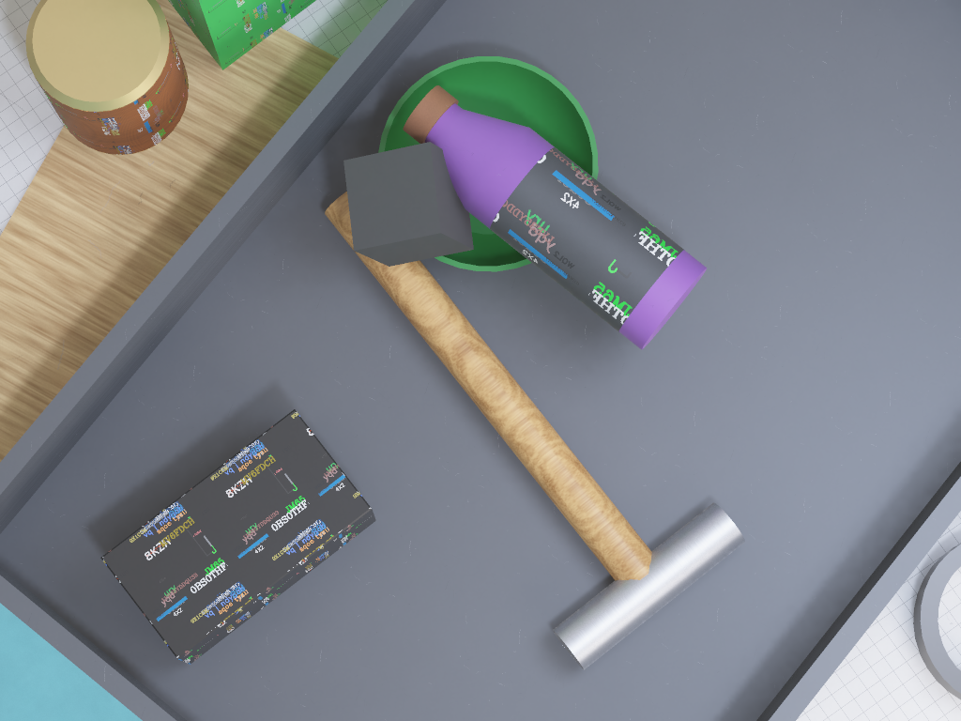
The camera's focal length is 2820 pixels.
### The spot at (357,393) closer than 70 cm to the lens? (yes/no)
No

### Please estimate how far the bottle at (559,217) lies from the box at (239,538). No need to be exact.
23 cm

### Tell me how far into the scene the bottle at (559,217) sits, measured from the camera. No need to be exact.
144 cm

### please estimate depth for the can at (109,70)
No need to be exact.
145 cm

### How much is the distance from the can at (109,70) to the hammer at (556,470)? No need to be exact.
31 cm

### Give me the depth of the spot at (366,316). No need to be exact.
154 cm

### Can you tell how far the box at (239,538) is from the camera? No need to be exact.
145 cm

